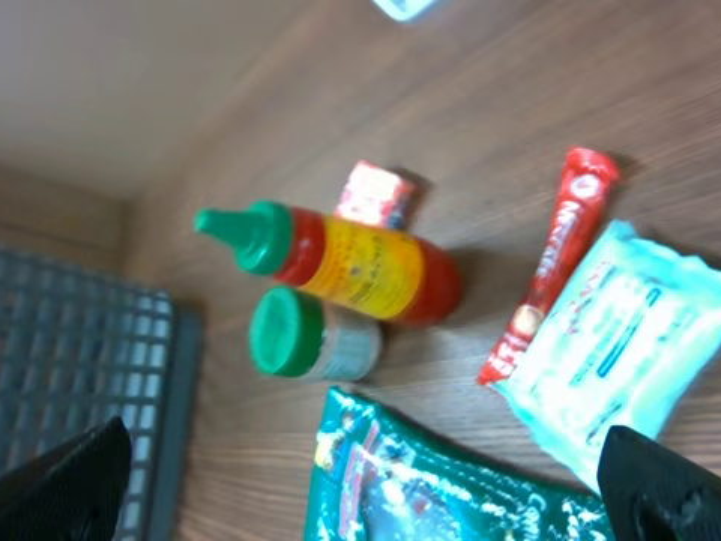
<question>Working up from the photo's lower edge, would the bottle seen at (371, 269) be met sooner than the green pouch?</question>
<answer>no</answer>
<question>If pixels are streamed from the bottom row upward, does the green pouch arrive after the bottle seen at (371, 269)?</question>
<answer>no</answer>
